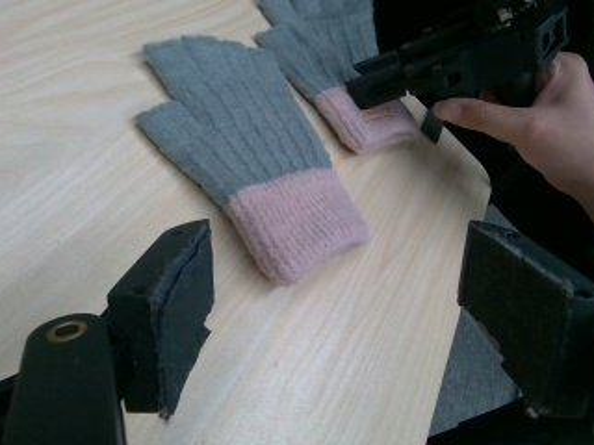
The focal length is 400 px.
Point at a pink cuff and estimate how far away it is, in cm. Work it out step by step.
Position in the image: (292, 214)
Edge pixels: (274, 180), (321, 262)
Size in pixels = √((321 − 274)² + (262 − 180)²) = 95 px
Physical size ≈ 5.0 cm
Distance = focal length × physical size ÷ size in pixels = 400 × 5.0 ÷ 95 = 21.1 cm
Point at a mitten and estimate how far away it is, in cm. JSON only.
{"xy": [232, 132], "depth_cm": 22.2}
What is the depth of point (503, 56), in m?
0.243
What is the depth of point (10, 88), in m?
0.180
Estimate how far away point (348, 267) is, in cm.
23.8
